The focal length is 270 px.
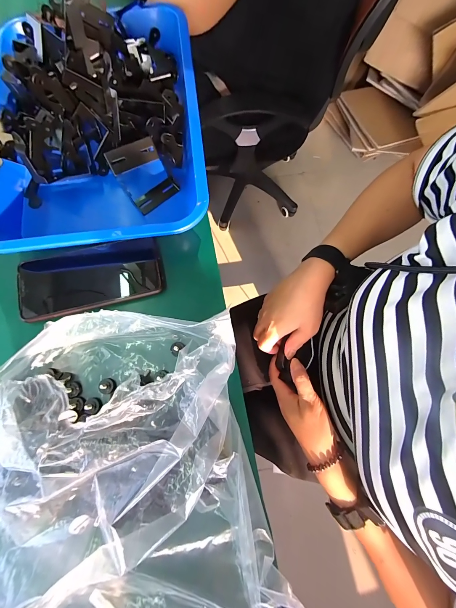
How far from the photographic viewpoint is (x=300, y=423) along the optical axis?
33.2cm

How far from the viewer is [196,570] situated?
23.5 centimetres

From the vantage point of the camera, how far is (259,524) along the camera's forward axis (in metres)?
0.256

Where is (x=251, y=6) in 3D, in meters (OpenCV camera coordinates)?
(0.045, -0.576, 0.514)

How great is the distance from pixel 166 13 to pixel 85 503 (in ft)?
2.043

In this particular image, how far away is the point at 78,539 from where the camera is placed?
0.229m

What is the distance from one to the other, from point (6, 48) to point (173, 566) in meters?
0.667

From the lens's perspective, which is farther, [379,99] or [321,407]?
[379,99]

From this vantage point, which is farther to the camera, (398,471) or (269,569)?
(269,569)

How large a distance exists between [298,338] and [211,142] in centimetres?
59.0

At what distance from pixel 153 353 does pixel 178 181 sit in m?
0.227

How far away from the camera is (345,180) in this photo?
1.285 m

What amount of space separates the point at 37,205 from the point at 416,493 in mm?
502

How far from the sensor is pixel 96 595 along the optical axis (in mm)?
221

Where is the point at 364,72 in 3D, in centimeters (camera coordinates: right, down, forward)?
(65.2, -111.1, 127.3)

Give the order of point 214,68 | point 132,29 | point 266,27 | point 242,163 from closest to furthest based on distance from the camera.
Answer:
point 132,29 < point 266,27 < point 214,68 < point 242,163

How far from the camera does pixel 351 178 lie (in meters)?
1.285

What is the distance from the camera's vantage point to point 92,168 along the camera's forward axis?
0.342m

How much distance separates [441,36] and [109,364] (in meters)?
1.427

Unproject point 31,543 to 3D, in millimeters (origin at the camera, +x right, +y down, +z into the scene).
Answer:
(-171, 209, 231)

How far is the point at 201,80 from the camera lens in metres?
0.634

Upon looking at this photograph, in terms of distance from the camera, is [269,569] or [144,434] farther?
[269,569]

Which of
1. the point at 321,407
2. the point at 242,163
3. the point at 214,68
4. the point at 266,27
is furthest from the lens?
the point at 242,163
